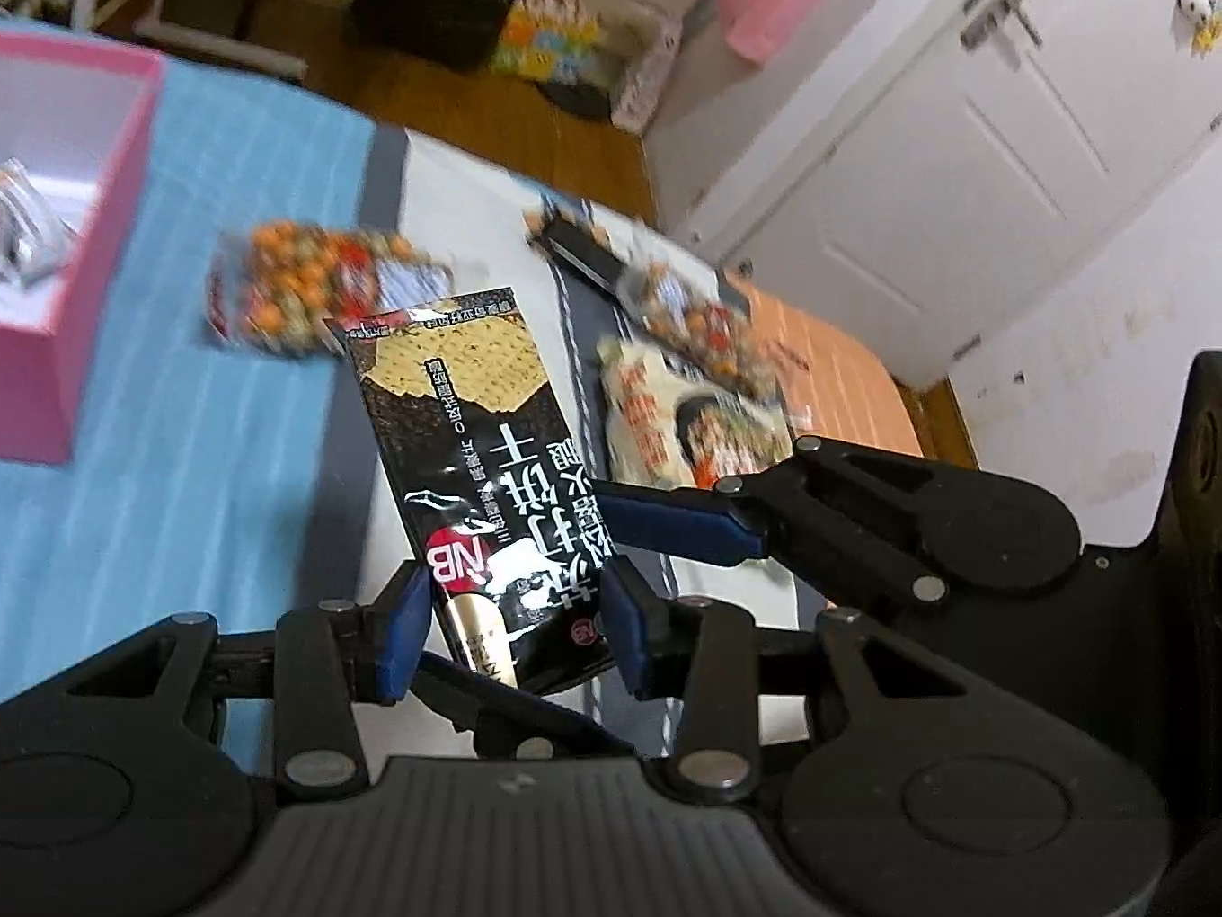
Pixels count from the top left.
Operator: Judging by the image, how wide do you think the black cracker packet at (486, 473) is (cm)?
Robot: Around 5.2 centimeters
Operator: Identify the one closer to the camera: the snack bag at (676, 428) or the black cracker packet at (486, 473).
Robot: The black cracker packet
